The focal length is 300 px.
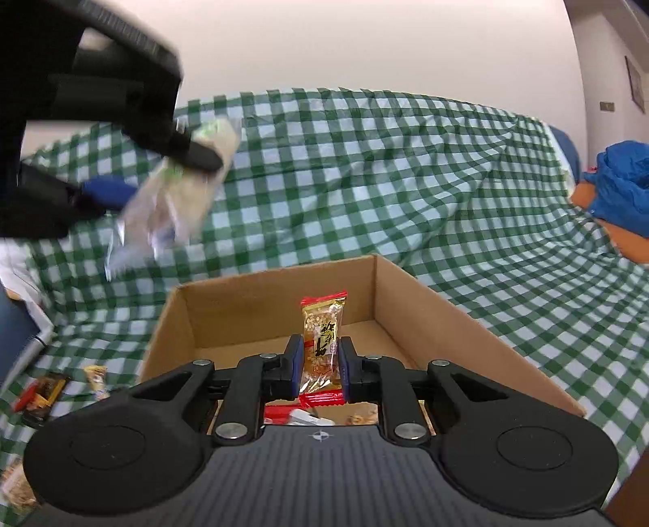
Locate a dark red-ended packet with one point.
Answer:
(40, 395)

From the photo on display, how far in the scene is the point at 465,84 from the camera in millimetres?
802

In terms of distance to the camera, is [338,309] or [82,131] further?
[82,131]

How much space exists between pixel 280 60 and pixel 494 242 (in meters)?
0.736

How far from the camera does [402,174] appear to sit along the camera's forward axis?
668 millimetres

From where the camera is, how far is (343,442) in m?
0.054

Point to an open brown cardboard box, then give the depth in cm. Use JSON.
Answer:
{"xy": [466, 320], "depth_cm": 25.0}

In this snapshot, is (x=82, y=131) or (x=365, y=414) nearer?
(x=365, y=414)

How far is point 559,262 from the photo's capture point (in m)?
0.638

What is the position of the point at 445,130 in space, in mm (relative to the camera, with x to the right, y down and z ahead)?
(334, -382, 707)

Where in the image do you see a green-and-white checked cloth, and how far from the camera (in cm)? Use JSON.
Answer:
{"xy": [365, 170], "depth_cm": 65.3}

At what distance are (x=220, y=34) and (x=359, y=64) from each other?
1.285ft

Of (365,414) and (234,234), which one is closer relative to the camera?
(365,414)

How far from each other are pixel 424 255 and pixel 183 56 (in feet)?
2.543

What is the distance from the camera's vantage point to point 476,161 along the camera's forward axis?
705mm

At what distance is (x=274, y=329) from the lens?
419 mm

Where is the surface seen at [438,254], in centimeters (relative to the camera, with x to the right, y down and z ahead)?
(26.4, -3.8, 65.1)

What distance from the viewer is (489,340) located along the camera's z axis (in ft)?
0.725

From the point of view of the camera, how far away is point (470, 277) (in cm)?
61.6

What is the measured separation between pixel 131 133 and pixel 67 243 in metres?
0.598
